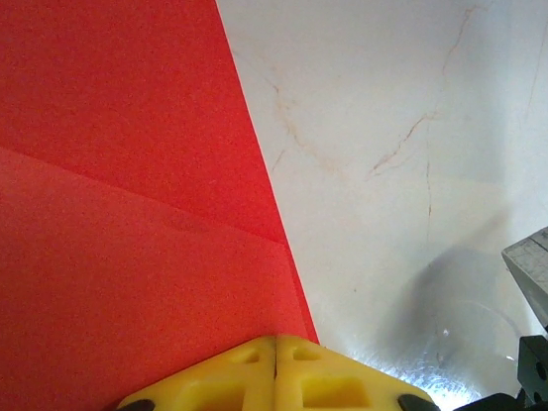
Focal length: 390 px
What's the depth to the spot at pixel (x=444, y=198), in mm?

157

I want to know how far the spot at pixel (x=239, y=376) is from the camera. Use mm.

71

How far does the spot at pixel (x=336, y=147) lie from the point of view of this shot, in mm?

104

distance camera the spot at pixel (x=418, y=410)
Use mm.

59

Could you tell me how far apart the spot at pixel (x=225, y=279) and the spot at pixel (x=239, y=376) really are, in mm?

18

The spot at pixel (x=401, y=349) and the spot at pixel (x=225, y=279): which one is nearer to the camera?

spot at pixel (x=225, y=279)

